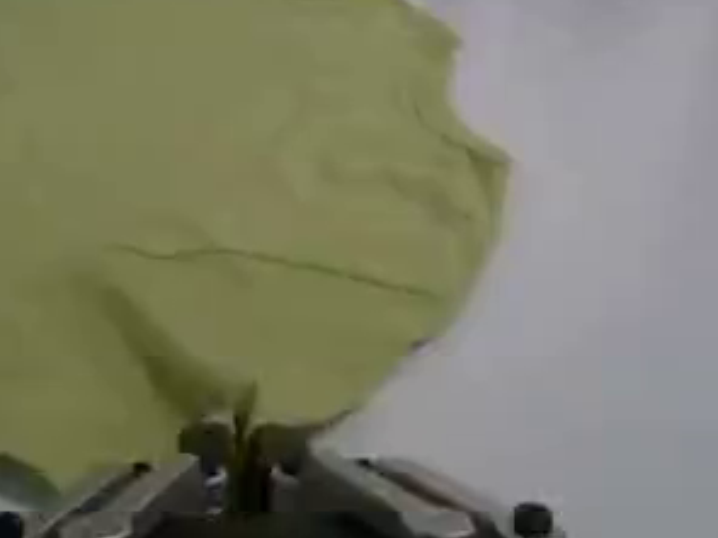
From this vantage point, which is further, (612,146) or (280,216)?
(612,146)

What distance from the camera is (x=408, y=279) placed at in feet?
0.973

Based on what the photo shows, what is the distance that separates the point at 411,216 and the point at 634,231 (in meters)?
0.094

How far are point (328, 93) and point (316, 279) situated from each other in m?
0.155

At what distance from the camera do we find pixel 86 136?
340 millimetres

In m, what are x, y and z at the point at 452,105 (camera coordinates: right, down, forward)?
(0.045, -0.083, 0.421)

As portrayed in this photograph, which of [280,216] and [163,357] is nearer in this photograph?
[163,357]

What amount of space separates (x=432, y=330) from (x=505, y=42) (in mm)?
282

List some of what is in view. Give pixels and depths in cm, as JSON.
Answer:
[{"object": "T-shirt", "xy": [42, 178], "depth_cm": 31.0}]

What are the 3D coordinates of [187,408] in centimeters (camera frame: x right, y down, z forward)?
(-5.1, 4.1, 23.3)

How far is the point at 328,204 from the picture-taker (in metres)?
0.327

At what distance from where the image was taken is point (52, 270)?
26.6 centimetres

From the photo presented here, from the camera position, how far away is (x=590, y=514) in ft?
0.749

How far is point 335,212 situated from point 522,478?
0.437ft

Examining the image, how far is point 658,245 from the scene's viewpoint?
0.346 meters

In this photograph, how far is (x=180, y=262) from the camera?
0.924ft

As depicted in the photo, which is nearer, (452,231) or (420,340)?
(420,340)

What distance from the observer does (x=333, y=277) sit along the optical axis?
0.953 feet
